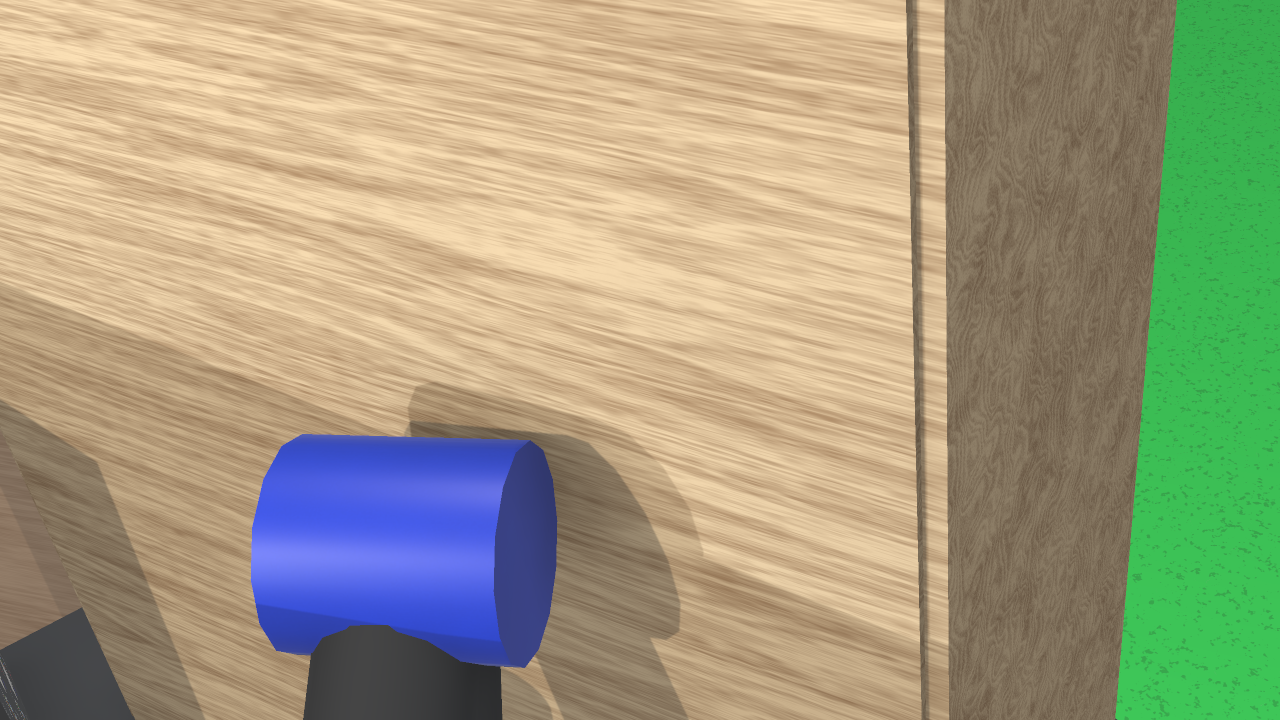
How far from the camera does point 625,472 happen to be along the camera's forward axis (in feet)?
1.75

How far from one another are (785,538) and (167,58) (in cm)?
25.6

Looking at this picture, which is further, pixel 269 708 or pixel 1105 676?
pixel 269 708

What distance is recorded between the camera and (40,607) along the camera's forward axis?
1584 millimetres

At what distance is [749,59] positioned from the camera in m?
0.41

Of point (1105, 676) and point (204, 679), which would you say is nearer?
point (1105, 676)

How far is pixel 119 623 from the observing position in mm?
829

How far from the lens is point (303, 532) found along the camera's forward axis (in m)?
0.51

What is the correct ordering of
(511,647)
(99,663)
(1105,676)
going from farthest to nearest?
(99,663) → (1105,676) → (511,647)

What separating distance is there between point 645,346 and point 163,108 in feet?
0.63

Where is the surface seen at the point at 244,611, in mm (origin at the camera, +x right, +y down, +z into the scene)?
(-181, 115, 745)

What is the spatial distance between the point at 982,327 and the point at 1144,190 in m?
0.16

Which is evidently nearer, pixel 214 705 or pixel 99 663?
pixel 214 705

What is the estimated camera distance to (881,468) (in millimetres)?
470

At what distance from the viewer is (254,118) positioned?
0.53m

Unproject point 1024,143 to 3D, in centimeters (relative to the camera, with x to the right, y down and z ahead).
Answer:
(10.7, -6.0, 45.2)

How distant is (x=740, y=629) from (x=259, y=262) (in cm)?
21.3

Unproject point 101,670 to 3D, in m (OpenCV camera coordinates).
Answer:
(-0.310, 0.179, 0.934)

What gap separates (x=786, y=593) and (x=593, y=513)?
74 mm

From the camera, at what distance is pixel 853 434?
468 millimetres

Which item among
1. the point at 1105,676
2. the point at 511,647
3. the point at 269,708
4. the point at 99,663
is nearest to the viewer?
the point at 511,647

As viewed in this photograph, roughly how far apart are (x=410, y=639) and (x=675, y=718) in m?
0.14

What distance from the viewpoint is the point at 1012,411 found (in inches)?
19.86
